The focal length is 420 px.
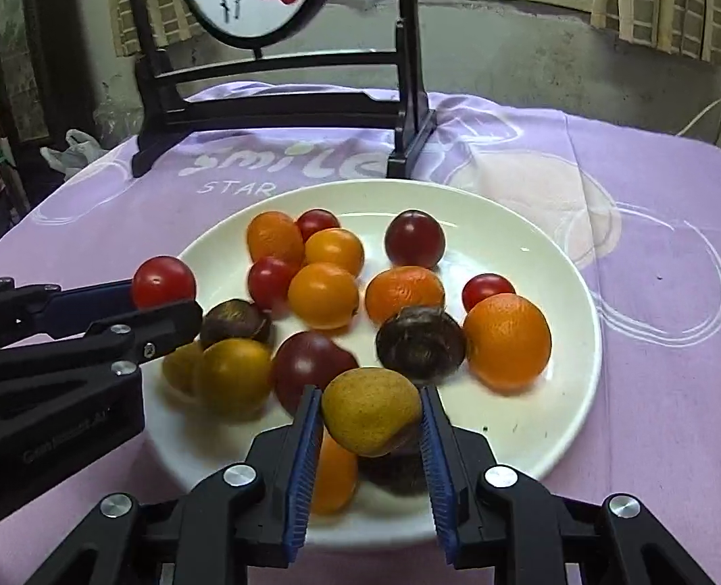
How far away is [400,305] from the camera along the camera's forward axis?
0.209 m

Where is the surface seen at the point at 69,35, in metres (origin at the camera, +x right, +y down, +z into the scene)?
(-1.065, -0.930, 1.010)

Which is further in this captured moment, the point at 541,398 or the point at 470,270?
the point at 470,270

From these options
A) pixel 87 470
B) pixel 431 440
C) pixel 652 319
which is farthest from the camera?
pixel 652 319

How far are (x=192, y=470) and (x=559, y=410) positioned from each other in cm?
16.3

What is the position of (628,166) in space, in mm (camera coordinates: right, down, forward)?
(265, -125, 336)

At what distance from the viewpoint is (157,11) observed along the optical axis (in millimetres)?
854

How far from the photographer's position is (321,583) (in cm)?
14.3

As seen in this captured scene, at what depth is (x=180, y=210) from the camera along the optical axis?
0.362 m

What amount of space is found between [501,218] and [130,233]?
32.4 centimetres

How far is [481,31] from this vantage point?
2.633 feet

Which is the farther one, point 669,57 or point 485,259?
point 669,57

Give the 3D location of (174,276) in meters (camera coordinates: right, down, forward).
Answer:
(-0.078, -0.007, 0.163)

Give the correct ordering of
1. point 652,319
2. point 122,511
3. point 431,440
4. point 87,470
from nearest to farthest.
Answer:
1. point 122,511
2. point 431,440
3. point 87,470
4. point 652,319

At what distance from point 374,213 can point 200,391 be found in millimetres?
181

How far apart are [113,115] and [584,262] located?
5.244 feet

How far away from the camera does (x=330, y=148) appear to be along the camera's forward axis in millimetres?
423

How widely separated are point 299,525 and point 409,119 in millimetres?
363

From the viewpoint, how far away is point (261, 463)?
0.085 m

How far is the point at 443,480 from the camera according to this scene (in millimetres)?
79

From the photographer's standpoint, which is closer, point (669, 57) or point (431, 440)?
point (431, 440)

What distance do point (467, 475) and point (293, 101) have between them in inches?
17.14

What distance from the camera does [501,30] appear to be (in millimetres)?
782
